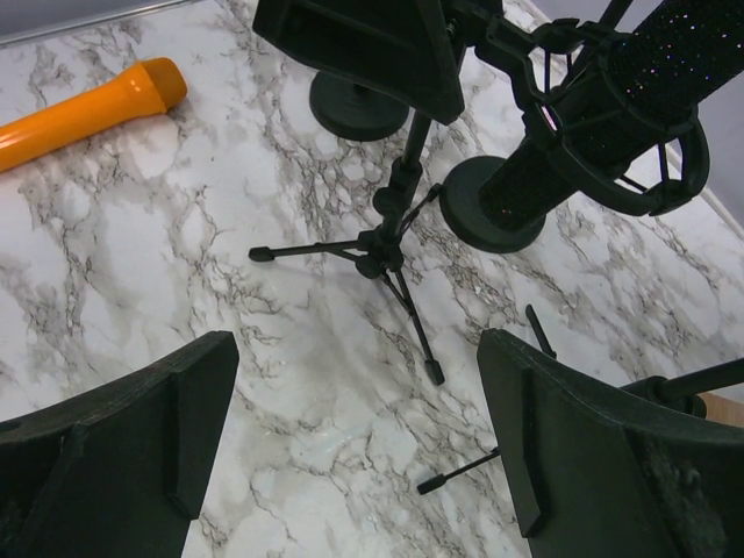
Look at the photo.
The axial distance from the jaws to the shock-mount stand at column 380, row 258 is 169 mm.
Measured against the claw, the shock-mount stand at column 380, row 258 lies right.
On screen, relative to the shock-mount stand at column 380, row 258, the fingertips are lower.
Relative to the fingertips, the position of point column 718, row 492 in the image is lower.
